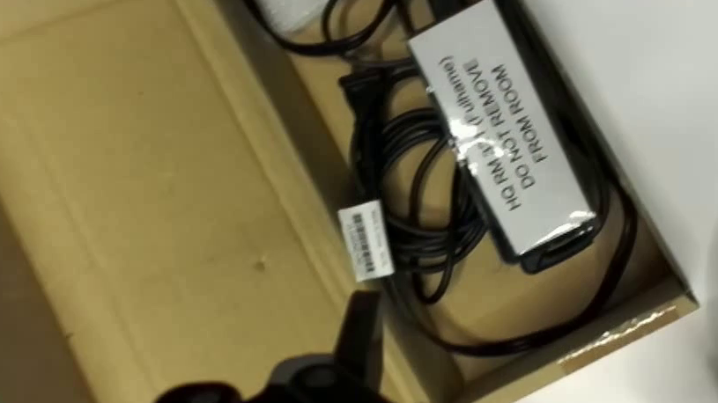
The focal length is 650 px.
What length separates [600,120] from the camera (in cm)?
29.7

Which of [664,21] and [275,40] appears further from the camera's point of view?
[275,40]

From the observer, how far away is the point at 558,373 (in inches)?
10.42

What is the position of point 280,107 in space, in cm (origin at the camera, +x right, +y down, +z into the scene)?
(-3.5, -4.3, 30.5)

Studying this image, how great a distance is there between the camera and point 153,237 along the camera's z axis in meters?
0.31

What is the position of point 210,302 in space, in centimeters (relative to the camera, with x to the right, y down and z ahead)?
(-6.6, 4.6, 30.0)

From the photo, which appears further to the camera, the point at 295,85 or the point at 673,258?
the point at 295,85

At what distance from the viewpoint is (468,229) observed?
31.6 cm

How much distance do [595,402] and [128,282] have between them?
22.6 centimetres

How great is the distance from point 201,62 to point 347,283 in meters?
0.13

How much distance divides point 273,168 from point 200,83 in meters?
0.06

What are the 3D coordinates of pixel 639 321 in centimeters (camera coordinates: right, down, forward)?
(11.7, 5.0, 25.7)

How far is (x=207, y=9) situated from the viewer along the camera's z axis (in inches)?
12.29

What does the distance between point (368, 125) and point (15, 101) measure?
0.530ft

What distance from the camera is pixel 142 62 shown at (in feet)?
1.06

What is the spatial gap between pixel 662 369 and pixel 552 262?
7.7 centimetres

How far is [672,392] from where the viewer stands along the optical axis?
285mm

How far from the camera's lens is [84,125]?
31.7 cm

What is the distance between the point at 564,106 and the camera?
0.909 ft

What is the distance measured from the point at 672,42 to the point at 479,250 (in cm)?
13.1
